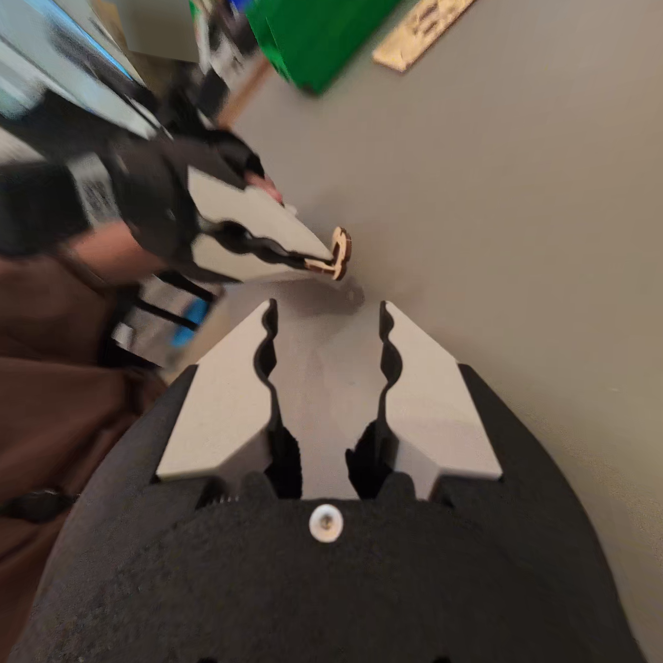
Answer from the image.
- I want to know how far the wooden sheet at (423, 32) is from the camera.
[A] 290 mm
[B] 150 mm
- A
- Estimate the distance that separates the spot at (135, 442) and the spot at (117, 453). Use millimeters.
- 4 mm.
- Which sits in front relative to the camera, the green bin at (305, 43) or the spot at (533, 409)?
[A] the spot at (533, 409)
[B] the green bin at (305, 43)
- A
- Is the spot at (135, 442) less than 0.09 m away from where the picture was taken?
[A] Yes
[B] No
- A
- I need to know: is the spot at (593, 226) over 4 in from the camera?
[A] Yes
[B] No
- A
